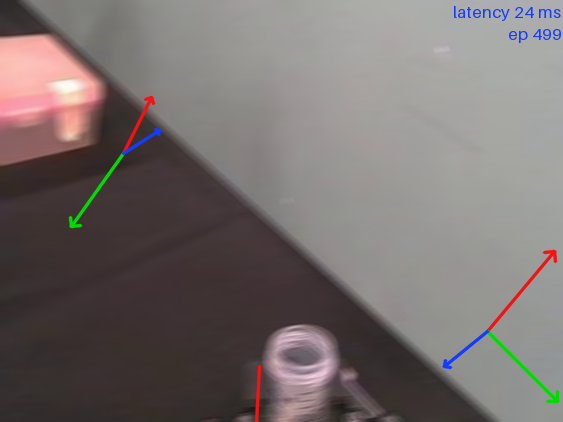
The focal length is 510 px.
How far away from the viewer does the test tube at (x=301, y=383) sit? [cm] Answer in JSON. {"result_cm": 14.1}
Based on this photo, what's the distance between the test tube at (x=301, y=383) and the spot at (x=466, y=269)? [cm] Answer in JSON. {"result_cm": 60.1}
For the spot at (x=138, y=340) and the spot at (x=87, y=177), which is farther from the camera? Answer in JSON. {"result": "spot at (x=87, y=177)"}
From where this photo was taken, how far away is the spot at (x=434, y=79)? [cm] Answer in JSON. {"result_cm": 62.7}
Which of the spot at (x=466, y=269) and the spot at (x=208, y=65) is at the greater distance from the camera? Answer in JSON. {"result": "spot at (x=208, y=65)"}
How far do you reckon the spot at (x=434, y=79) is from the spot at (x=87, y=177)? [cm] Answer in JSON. {"result_cm": 44.1}
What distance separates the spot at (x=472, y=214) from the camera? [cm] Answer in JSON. {"result_cm": 65.6}
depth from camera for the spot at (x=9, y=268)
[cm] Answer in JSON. {"result_cm": 29.4}
